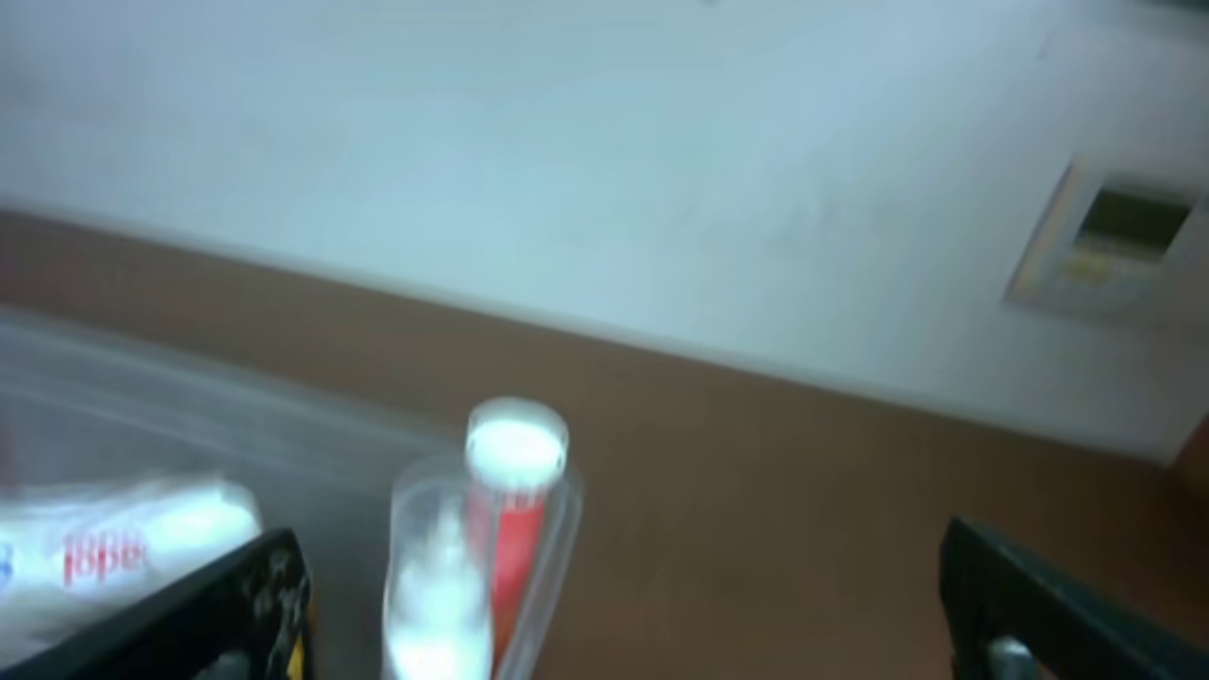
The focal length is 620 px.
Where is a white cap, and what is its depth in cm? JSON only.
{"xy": [518, 431], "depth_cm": 21.4}
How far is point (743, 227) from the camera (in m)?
0.593
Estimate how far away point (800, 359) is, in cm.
64.3
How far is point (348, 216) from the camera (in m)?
0.624
